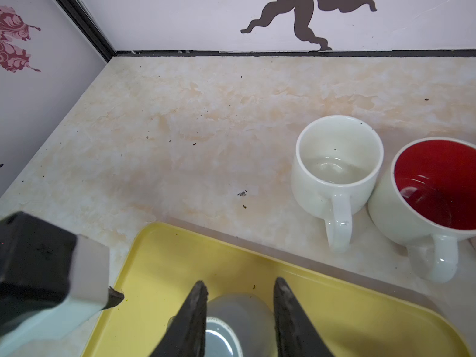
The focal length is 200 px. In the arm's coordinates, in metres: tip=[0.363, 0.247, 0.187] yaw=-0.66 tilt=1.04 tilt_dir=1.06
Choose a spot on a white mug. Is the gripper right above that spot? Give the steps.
White mug: at (339, 146)
Spot straight below the gripper: (278, 304)
Offset right in the picture: about 0.098 m
Offset up in the picture: about 0.164 m
Picture right, in the arm's axes = (cos(yaw), sin(yaw)) = (cos(-0.66), sin(-0.66)) = (0.790, -0.613)
Picture up, in the arm's axes = (-sin(yaw), cos(yaw)) = (0.613, 0.790)
Move = offset right * picture right + offset up * picture up = 0.098 * (0.790, -0.613) + 0.164 * (0.613, 0.790) = (0.178, 0.069) m
Target = tip + move = (0.363, 0.247) + (0.178, 0.069) = (0.541, 0.316) m
Length of the move = sqrt(0.178^2 + 0.069^2) = 0.191 m
Lined up (within 0.02 m)? 0.191 >= 0.02, so no
